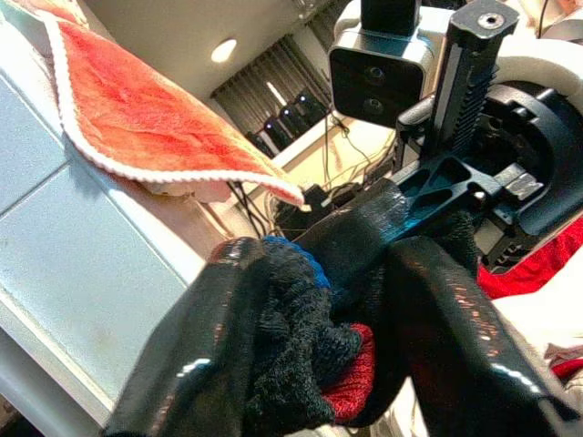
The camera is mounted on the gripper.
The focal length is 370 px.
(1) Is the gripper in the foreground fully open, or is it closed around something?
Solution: Closed around a dark item
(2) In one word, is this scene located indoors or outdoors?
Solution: Indoors
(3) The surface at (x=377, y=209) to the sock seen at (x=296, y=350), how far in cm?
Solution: Around 4.4 cm
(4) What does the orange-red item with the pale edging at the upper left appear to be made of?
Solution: It appears to be made of soft fabric.
